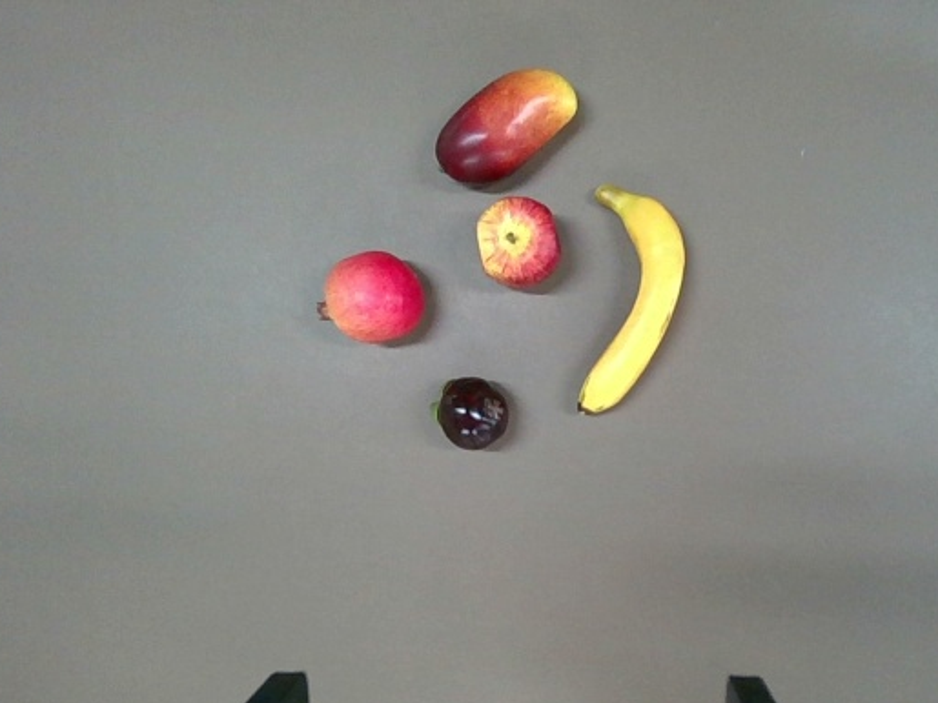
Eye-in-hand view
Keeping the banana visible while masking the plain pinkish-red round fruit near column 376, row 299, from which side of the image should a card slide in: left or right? left
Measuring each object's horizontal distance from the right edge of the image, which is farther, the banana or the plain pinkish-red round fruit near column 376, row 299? the plain pinkish-red round fruit
